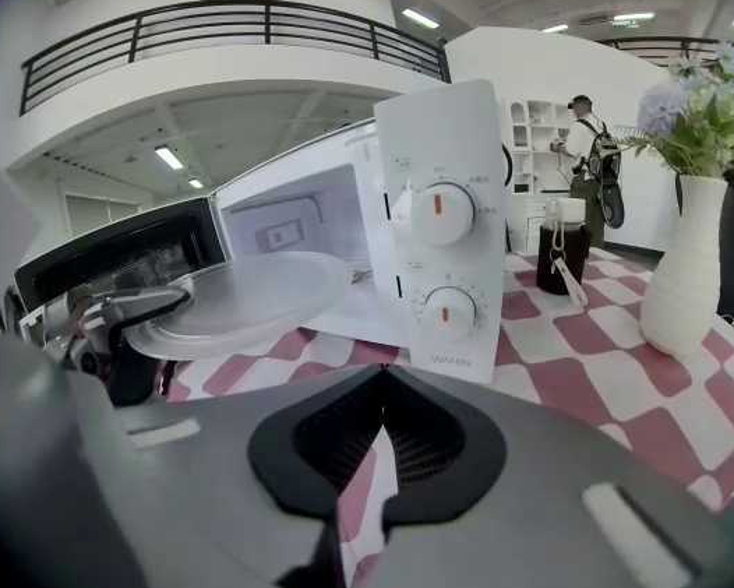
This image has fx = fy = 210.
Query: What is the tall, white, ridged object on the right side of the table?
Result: A vase with flowers
Query: Is the camera closer to the control panel at (438,252) than to the point at (228,129)? Format: JSON
Result: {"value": true}
Query: Give me the depth of the point at (583,238). [mm] Format: JSON
Result: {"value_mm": 218}
Query: Depth reading at the point at (412,151)? [mm] Format: JSON
Result: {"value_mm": 113}
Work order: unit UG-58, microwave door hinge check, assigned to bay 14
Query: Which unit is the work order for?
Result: UG-58
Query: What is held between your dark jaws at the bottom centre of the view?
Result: Nothing
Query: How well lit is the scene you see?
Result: The room is brightly and fairly evenly lit, with ceiling lights on.
